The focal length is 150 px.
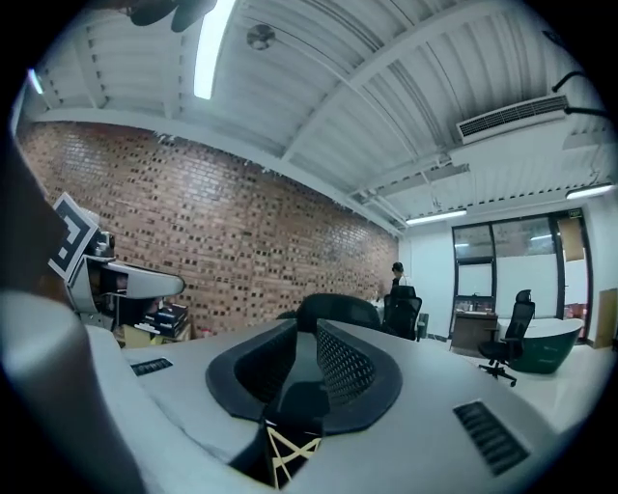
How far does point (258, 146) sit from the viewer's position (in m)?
2.441

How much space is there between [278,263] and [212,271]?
0.966 metres

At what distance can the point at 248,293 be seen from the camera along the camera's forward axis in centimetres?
198.0

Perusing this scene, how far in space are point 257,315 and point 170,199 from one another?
6.592 feet

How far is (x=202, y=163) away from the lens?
1798 millimetres

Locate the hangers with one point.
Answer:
(288,456)

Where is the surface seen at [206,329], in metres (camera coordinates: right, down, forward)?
(-1.243, 1.150, 1.600)

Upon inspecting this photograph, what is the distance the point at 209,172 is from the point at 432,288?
6922 millimetres

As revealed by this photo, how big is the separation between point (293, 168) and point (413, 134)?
7.572 ft

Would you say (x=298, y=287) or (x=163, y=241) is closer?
(x=163, y=241)

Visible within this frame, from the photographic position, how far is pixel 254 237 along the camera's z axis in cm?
214.0

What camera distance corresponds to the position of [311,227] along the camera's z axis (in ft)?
9.188

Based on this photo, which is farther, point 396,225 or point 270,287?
point 396,225

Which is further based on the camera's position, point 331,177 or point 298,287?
point 331,177

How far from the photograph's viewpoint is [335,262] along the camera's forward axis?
305.1 cm

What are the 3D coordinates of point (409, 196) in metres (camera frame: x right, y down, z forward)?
(3.110, -1.320, 3.559)

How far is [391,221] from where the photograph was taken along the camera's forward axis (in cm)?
512.1

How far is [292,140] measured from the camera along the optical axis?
2.348m
